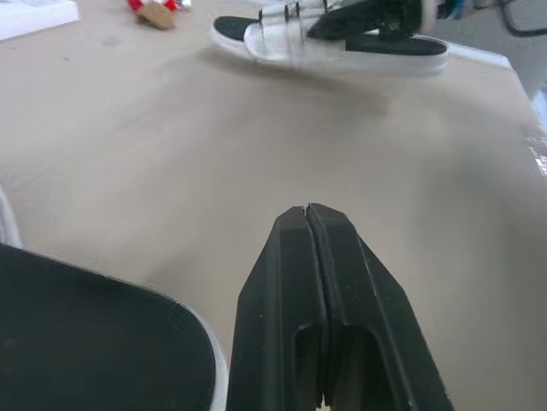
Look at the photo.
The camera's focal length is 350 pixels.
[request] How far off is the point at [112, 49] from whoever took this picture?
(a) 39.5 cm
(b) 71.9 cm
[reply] a
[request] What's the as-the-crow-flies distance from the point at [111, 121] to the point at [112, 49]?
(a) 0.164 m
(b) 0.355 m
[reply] a
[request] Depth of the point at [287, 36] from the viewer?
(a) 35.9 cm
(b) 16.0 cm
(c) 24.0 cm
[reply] a
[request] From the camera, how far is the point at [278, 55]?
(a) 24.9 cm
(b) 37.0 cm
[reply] b
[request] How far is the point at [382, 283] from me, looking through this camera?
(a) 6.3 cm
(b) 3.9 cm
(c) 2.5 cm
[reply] a
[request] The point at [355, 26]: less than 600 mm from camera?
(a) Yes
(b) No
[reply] a
